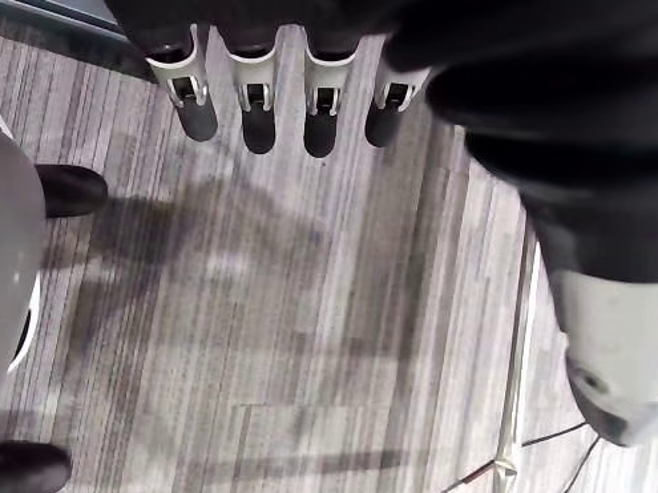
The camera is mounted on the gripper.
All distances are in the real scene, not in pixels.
Straight-line distance, pixel [213, 391] to pixel [148, 29]: 609 millimetres.
Pixel [133, 235] and pixel [463, 346] differ in depth, and the closer of them is pixel [133, 235].
Of pixel [52, 380] and pixel [213, 391], the more remote from the camera is pixel [213, 391].
